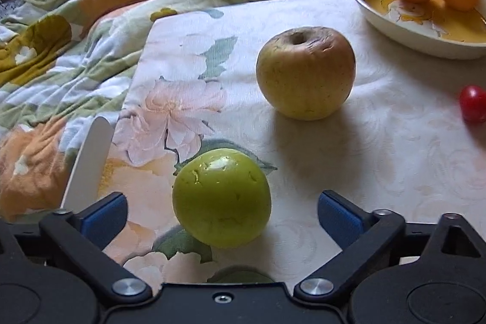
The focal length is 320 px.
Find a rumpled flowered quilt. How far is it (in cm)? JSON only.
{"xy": [44, 47], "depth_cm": 78.8}
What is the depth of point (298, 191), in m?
0.197
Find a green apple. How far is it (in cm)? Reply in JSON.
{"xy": [222, 196], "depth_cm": 15.4}
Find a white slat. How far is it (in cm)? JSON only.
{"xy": [91, 161], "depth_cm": 21.2}
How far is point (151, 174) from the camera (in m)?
0.227
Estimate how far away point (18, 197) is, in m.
0.511
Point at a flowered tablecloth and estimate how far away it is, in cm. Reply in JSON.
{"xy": [372, 123], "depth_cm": 22.0}
